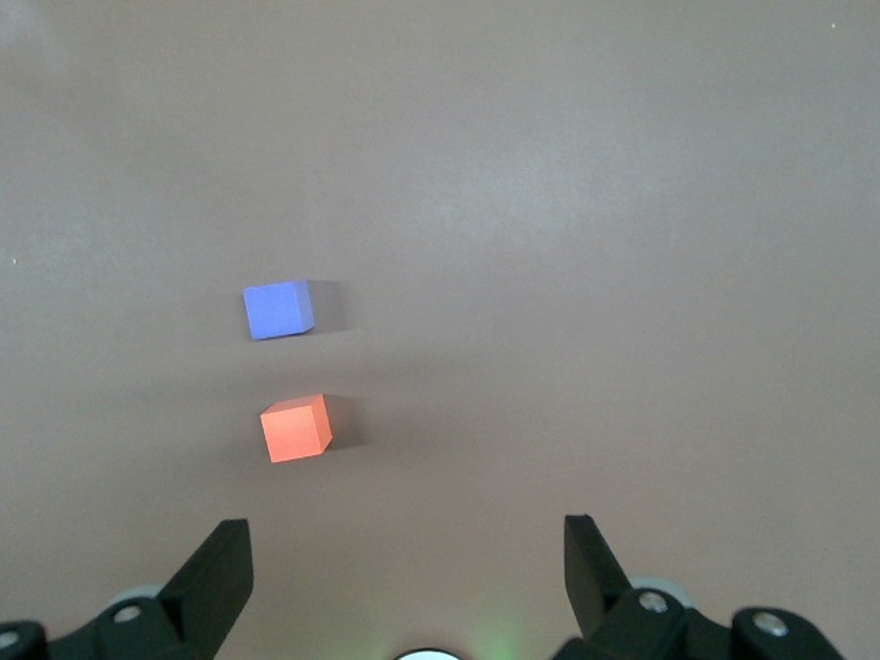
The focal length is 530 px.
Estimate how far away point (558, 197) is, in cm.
65.1
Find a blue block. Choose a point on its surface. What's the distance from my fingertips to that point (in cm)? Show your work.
Where the fingertips would meet: pixel (408, 525), depth ≈ 16.4 cm
Blue block: pixel (279, 308), depth ≈ 60.5 cm
Forward = object depth − fingertip depth = 60.5 − 16.4 = 44.1 cm
Right of the fingertips ≈ -17.5 cm
Down from the fingertips ≈ -8.6 cm
Distance = √(forward² + right² + down²) = √(44.1² + (-17.5)² + (-8.6)²) = 48.2 cm
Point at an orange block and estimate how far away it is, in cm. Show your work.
Pixel: (297, 432)
Opposite edges: (264, 435), (327, 421)
Size in pixels = √((327 − 264)² + (435 − 421)²) = 65 px
Physical size ≈ 7.5 cm
Distance from the camera = focal length × physical size / size in pixels = 530 × 7.5 / 65 = 61.2 cm
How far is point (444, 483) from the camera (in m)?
0.703
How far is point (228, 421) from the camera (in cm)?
69.3
